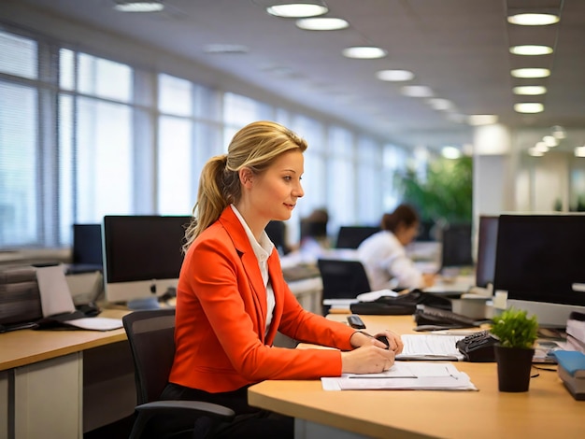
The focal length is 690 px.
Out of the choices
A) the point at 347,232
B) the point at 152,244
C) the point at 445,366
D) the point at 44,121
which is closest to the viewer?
the point at 445,366

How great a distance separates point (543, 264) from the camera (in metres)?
2.80

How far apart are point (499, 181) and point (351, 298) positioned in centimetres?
627

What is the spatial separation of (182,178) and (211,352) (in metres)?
5.34

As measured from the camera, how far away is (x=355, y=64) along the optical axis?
270 inches

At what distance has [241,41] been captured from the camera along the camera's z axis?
597 cm

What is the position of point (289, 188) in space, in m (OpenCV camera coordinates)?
(-0.01, -0.10, 2.24)

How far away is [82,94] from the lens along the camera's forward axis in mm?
5727

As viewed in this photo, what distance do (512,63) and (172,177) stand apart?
3.51m

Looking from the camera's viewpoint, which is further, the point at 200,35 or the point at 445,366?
the point at 200,35

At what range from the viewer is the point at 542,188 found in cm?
889

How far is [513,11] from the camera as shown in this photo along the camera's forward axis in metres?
4.67

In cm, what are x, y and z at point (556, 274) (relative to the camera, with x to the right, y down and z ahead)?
(105, 22, 276)

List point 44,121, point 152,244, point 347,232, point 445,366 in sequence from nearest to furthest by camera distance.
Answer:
point 445,366
point 152,244
point 44,121
point 347,232

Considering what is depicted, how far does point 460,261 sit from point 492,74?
1.97 metres

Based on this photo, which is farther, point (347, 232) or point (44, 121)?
point (347, 232)

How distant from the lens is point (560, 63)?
21.1 feet

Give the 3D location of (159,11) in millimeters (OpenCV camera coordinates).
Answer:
(-981, -1531, 5102)

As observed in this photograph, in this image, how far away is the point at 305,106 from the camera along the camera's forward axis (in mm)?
10430

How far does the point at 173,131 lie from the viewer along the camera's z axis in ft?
23.3

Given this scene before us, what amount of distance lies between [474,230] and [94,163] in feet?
19.1

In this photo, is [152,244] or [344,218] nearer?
[152,244]

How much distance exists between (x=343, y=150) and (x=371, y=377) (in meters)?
10.8
